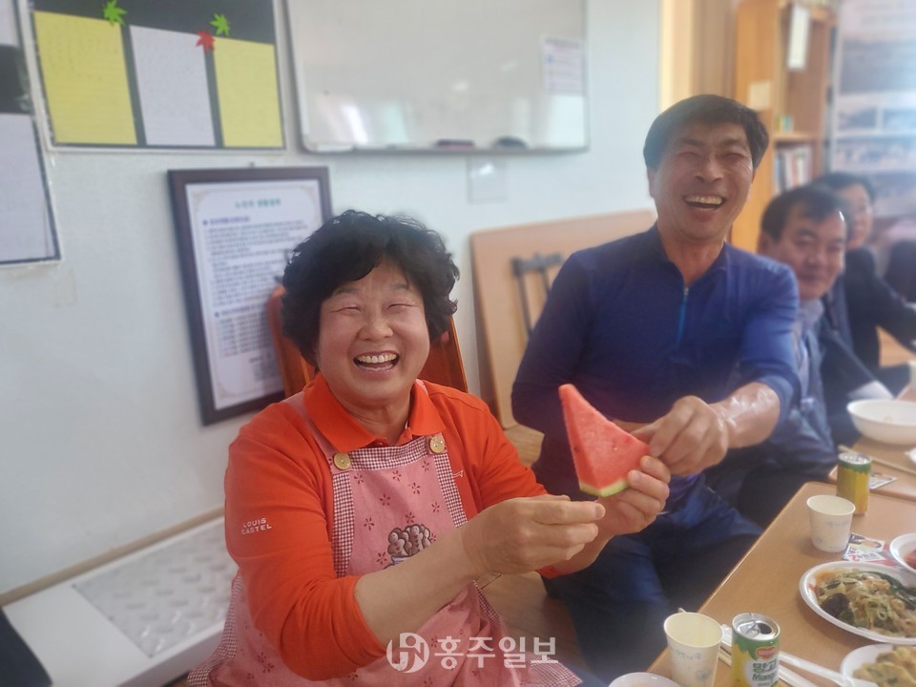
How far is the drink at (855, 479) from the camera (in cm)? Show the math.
Endpoints: (858, 453), (855, 514)
Real size ≈ 11.3 cm
Size in the image = √((858 − 855)² + (514 − 453)²) = 61 px
Focal length ≈ 690 px
Distance = focal length × real size ÷ size in the image = 690 × 11.3 ÷ 61 = 127.8 cm
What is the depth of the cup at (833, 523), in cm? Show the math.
Endpoints: (830, 494), (830, 553)
Real size ≈ 9.9 cm
Size in the image = 553 − 494 = 59 px
Distance = focal length × real size ÷ size in the image = 690 × 9.9 ÷ 59 = 115.8 cm
